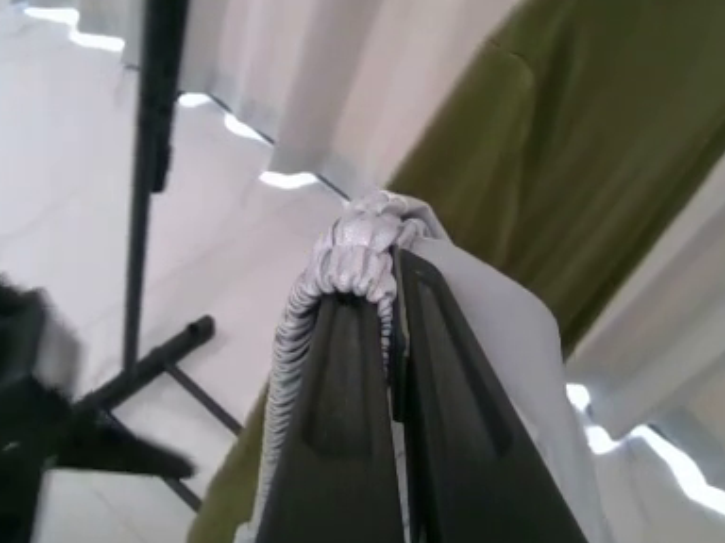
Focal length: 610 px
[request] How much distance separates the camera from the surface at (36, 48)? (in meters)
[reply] Approximately 1.584 meters.
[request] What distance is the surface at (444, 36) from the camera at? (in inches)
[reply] 47.1 inches.
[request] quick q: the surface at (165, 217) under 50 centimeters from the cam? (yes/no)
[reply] no
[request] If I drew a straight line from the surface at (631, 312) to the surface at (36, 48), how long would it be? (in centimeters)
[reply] Somewhere around 158.0 centimeters.
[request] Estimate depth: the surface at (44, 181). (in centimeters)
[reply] I'd estimate 129.0 centimeters.
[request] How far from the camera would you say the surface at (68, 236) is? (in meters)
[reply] Close to 1.215 meters.
